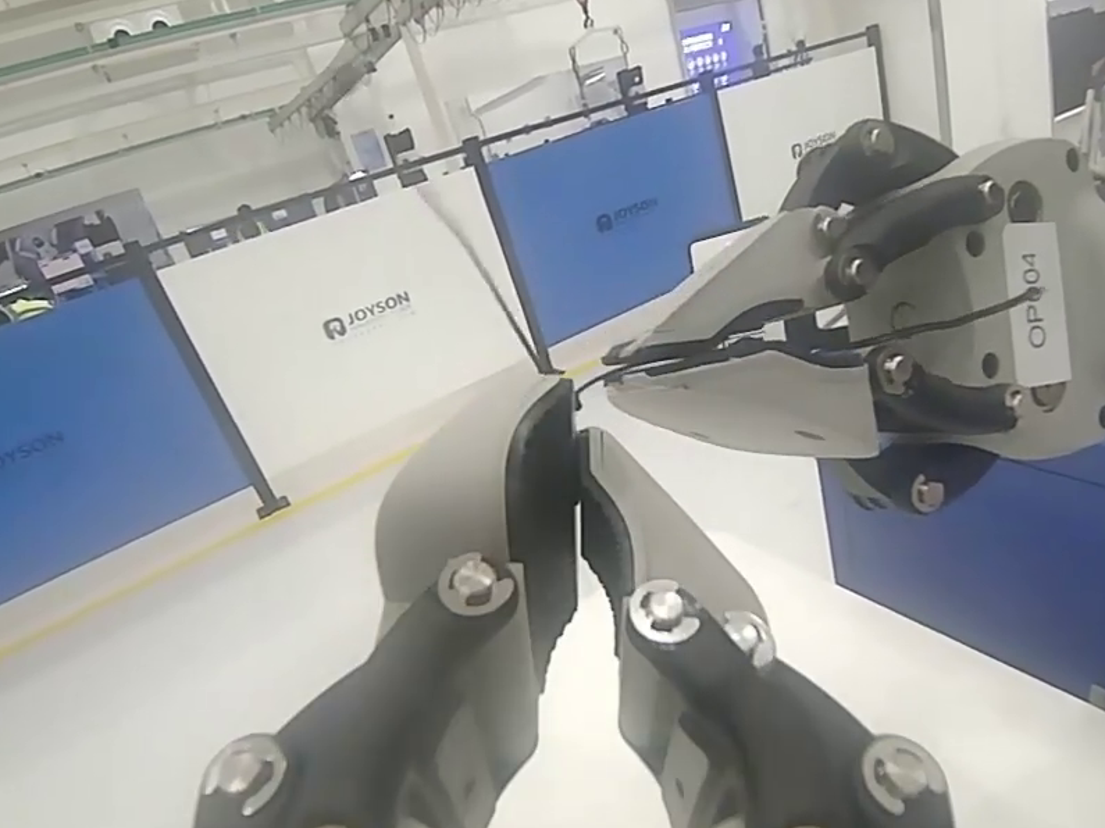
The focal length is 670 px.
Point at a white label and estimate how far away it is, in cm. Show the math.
Location: (1036, 286)
Edges: (1030, 222), (1043, 386)
Size in pixels = √((1043 − 1030)² + (386 − 222)²) = 165 px
Physical size ≈ 4.4 cm
Distance from the camera = focal length × physical size ÷ size in pixels = 670 × 4.4 ÷ 165 = 17.9 cm
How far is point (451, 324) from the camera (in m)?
3.108
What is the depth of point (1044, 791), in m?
0.373
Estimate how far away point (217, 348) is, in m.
2.650
